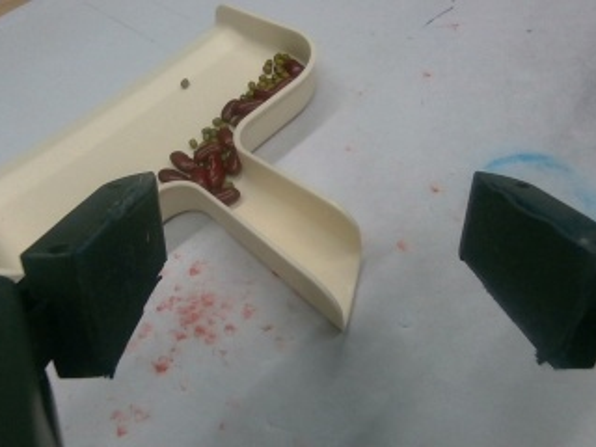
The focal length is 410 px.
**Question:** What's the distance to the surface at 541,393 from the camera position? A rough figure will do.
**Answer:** 11 centimeters

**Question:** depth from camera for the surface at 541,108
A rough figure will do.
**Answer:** 18 centimeters

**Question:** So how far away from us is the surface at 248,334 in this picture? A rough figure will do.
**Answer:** 14 centimeters

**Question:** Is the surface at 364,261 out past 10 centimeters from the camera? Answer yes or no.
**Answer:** yes

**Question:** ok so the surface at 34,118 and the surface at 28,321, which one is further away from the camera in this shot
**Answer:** the surface at 34,118

